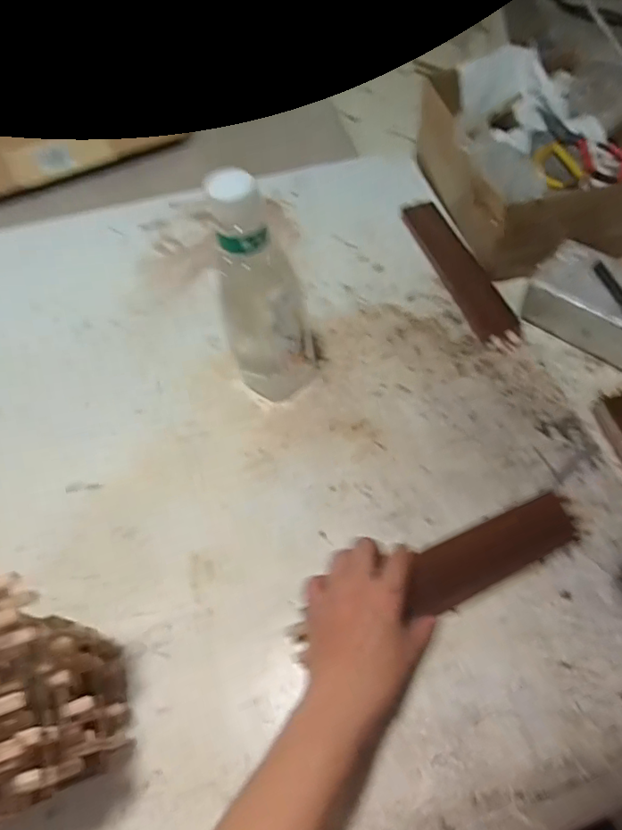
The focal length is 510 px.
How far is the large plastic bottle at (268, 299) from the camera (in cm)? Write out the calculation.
Edge pixels: (224, 168), (289, 398)
True span ≈ 22.4 cm
Span in the image = sqrt((289 - 224)^2 + (398 - 168)^2) = 239 px
Distance from the camera = focal length * true span / span in the image = 510 * 22.4 / 239 = 47.8 cm
